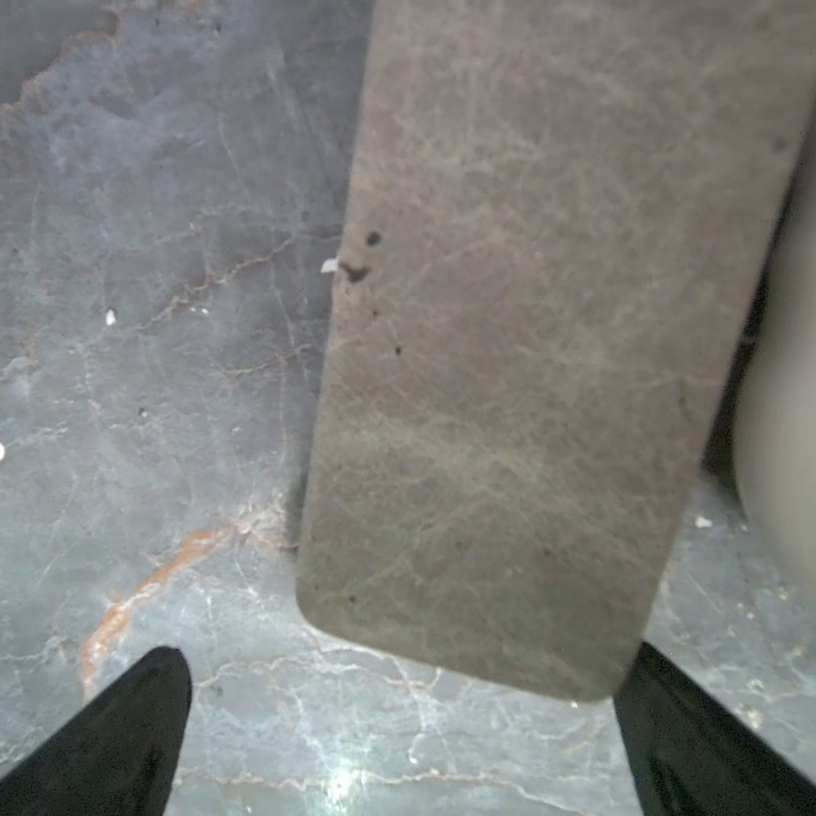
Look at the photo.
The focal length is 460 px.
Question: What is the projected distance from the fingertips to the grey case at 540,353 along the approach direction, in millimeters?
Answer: 8mm.

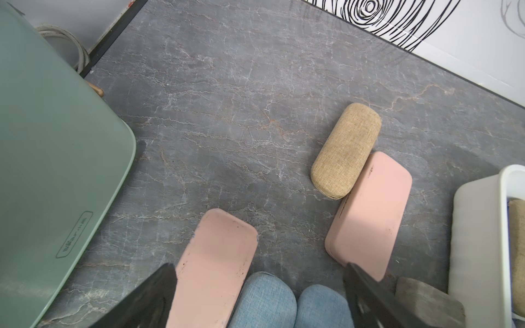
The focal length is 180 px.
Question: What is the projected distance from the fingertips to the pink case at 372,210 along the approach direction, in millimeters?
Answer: 128mm.

